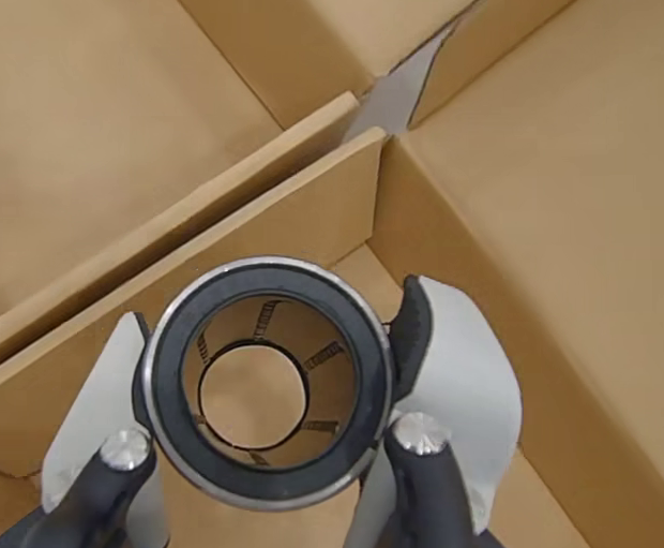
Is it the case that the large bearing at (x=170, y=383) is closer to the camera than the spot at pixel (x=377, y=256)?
Yes
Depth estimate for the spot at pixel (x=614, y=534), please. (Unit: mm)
Around 234 mm
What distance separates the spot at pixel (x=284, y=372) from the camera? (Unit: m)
Around 0.244 m
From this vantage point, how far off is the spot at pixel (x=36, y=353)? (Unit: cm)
Around 16.0 cm
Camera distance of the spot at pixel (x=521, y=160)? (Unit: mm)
Around 204 mm
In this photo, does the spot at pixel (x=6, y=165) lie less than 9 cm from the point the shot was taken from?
No
